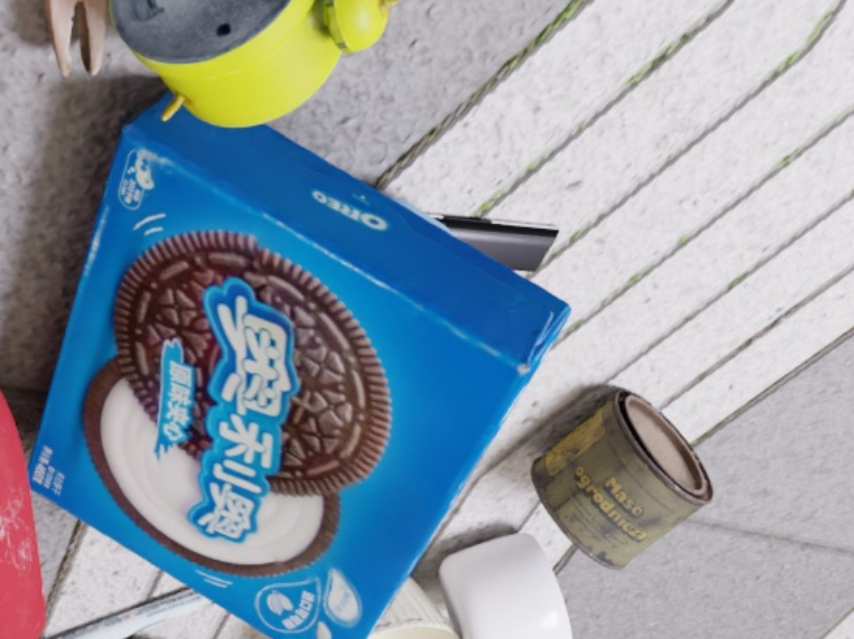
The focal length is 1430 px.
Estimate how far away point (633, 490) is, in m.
0.865
